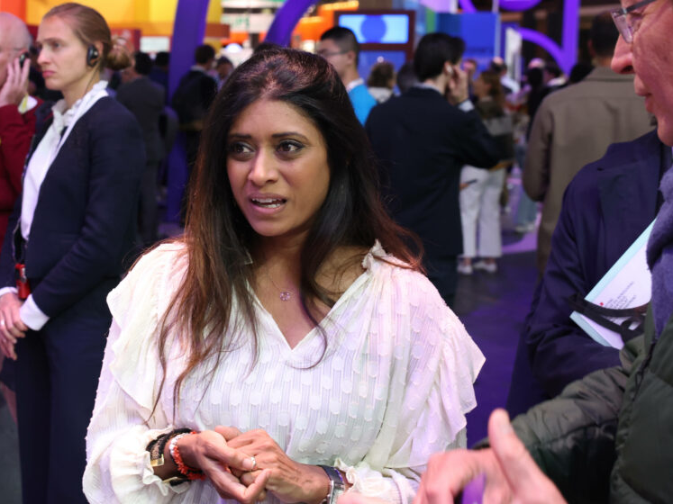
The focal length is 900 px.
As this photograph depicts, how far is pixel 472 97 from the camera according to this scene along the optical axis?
9679 millimetres

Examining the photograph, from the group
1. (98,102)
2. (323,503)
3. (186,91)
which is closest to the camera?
(323,503)

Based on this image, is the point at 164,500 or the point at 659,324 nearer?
the point at 659,324

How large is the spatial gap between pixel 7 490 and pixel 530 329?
282cm

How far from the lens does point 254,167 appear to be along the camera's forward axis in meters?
2.01

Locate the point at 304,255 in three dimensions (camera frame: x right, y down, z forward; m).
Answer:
(-0.07, 0.01, 2.10)

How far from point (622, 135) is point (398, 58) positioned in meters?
7.85

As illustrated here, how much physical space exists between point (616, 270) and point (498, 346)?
441 centimetres

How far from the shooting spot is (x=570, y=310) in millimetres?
2188

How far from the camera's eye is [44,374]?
11.0 ft

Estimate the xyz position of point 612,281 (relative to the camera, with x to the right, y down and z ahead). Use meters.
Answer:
(0.58, 0.06, 1.96)

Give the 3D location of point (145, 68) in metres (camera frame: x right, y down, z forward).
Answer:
(-2.01, -1.93, 9.39)

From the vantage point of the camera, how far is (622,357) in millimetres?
1506

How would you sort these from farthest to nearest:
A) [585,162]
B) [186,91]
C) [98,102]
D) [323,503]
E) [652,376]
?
[186,91] > [585,162] > [98,102] > [323,503] > [652,376]

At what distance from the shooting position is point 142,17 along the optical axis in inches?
638

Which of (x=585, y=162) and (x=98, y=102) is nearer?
(x=98, y=102)

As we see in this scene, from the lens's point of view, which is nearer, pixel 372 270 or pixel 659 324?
pixel 659 324

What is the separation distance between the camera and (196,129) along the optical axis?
10160 mm

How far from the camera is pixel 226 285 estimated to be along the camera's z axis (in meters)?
2.02

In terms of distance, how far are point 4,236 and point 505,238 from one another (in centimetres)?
825

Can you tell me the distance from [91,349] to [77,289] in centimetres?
23

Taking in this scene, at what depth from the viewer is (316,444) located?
1.91 meters

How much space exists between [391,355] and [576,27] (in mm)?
22690
